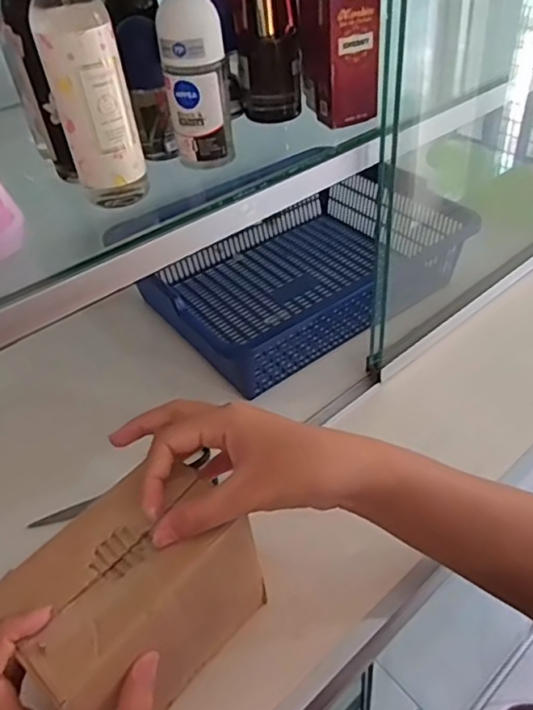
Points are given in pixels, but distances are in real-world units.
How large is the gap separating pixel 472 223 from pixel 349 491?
0.413 meters

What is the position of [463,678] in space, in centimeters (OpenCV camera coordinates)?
(42.8, 70.0, 127.5)

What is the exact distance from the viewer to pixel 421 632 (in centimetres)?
131.8

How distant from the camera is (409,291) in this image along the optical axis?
2.396 feet

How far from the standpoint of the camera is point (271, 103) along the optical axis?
0.448m

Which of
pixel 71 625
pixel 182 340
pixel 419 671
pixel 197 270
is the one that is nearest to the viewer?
pixel 71 625

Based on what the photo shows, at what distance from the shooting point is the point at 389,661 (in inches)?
52.35

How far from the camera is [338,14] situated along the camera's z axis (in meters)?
0.381

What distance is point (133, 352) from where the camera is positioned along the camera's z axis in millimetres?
645

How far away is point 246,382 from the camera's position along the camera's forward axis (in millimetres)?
578

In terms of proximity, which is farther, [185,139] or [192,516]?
[185,139]

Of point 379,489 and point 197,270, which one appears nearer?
point 379,489

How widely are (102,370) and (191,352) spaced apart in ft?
0.311

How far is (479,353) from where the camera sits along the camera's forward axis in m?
0.701

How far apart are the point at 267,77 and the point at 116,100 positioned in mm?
150

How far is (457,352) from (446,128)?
4.645 ft

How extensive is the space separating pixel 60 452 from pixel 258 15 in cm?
41.8

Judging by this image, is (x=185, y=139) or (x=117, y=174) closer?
(x=117, y=174)

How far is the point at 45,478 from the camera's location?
1.816 ft

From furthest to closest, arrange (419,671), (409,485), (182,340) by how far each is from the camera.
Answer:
(419,671) → (182,340) → (409,485)

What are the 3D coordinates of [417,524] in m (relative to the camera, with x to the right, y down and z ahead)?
(0.096, 0.107, 0.372)

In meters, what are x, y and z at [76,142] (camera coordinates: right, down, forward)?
(-0.110, -0.123, 0.340)

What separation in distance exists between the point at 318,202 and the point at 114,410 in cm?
41.2
